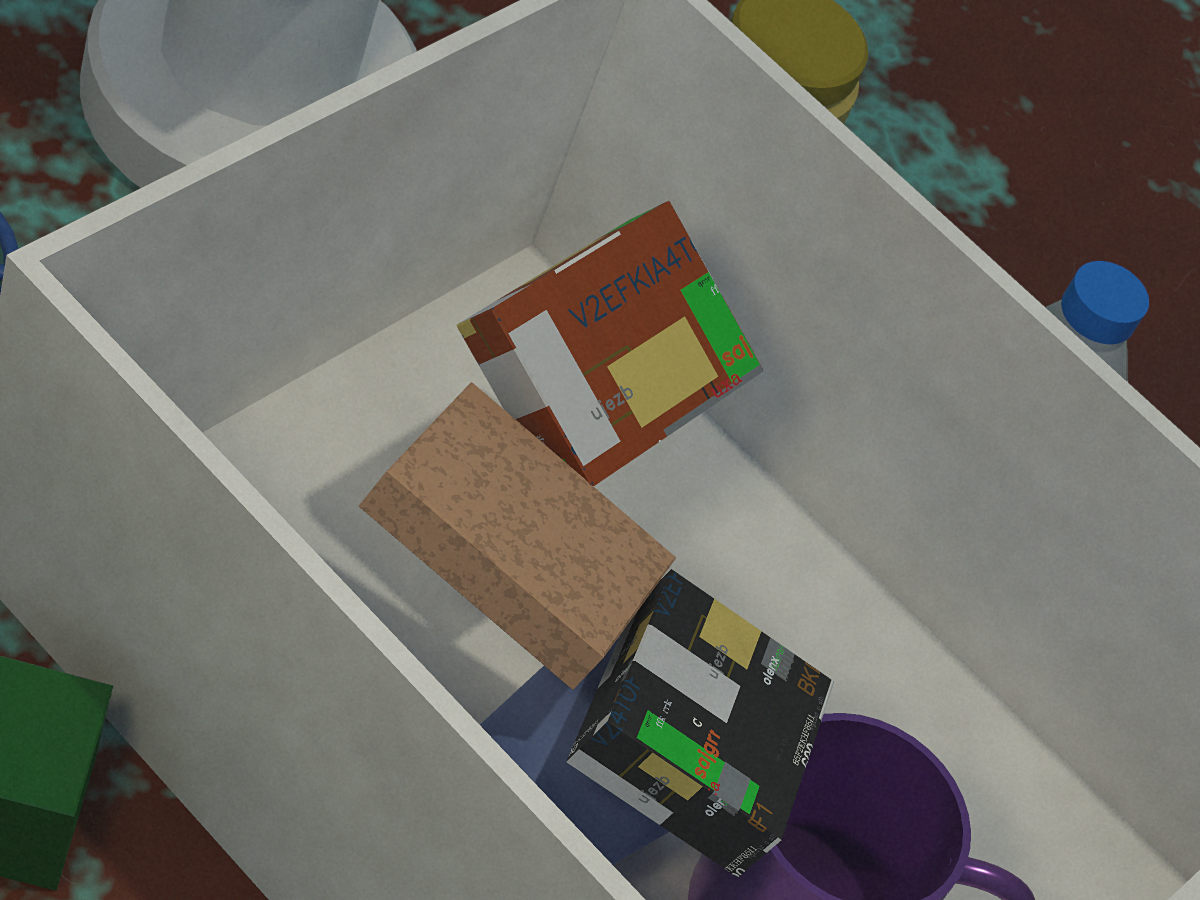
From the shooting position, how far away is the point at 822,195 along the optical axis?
1046mm

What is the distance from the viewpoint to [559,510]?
945mm

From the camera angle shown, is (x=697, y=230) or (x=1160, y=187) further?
(x=1160, y=187)

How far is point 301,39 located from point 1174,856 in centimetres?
46.8

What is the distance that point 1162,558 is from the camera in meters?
1.008

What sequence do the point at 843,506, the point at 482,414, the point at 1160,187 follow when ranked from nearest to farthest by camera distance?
the point at 482,414
the point at 843,506
the point at 1160,187

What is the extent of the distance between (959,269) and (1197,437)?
25.7 centimetres

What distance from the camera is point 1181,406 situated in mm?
1234

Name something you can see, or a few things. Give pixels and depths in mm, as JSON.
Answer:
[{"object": "box", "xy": [613, 345], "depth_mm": 978}]

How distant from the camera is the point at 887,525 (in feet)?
3.629

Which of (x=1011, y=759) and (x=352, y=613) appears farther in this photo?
(x=1011, y=759)

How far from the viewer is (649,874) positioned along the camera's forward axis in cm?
101.2

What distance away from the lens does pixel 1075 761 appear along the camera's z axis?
42.95 inches

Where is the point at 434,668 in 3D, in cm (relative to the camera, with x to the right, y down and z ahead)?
(-6.2, 8.2, 104.1)

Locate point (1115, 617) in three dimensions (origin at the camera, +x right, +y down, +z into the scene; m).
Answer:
(0.192, 0.062, 1.039)

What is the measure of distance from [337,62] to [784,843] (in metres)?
0.363

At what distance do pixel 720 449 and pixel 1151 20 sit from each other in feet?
1.309

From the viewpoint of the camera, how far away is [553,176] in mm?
1148
